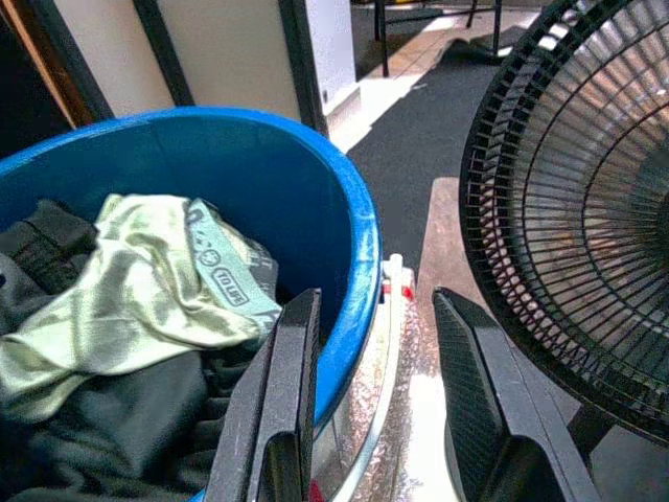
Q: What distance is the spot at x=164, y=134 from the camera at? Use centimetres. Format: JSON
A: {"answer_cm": 34}
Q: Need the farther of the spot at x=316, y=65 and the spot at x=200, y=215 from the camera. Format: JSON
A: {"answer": "spot at x=316, y=65"}
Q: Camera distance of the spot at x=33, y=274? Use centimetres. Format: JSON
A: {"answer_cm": 30}
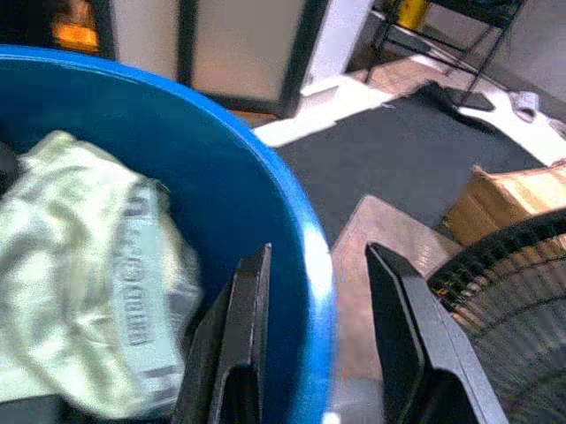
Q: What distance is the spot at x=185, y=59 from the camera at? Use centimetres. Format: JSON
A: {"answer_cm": 92}
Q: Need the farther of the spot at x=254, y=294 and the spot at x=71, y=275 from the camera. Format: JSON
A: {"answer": "spot at x=71, y=275"}
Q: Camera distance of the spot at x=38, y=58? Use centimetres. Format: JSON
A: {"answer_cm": 23}
